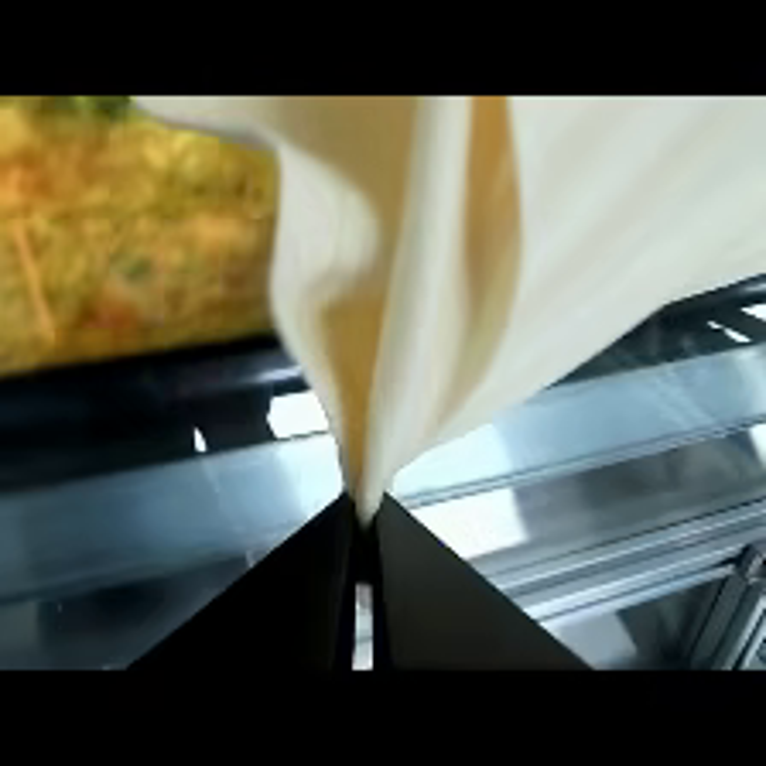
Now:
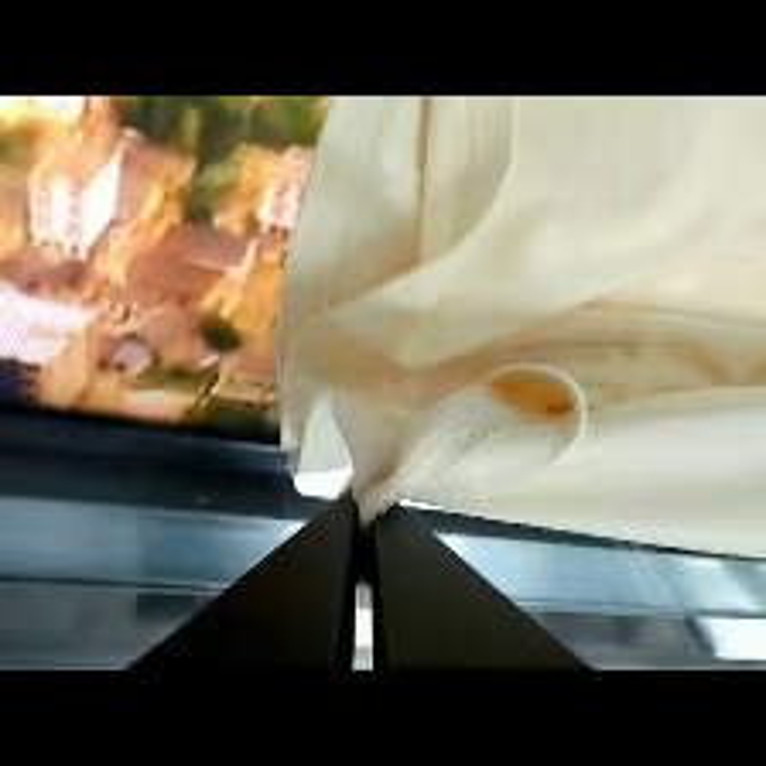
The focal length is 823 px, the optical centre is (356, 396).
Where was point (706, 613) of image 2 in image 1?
[749, 423]
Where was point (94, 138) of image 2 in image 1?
out of view
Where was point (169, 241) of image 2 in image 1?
out of view
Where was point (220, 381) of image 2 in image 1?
out of view
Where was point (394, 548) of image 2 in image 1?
on the gripper
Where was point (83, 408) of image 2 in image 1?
out of view
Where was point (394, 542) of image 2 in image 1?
on the gripper
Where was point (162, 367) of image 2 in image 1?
out of view
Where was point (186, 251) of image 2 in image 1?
out of view
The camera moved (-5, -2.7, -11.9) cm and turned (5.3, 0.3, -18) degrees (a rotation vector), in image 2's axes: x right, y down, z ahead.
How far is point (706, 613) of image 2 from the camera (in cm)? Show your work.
Match in image 1: (749, 423)
Lens distortion: small
Without the rotation = (749, 423) rotated by (-5.3, -0.3, 18) degrees = (709, 620)
Parallax in y = 620 - 613 = 7 px, too small to triangulate
Depth by eye ~ 43.1 cm
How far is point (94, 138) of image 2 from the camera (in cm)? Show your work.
Match in image 1: out of view, so can't triangulate
Depth by eye ~ 24.1 cm
